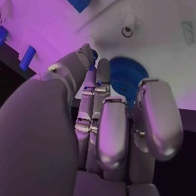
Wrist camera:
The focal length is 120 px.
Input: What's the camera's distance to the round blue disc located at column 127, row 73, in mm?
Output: Around 150 mm.
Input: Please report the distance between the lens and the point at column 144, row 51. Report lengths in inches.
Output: That's 5.0 in.
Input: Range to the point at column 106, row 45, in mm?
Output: 142 mm.
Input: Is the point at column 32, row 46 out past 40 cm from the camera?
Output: no
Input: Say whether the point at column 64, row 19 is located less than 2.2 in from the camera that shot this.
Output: no
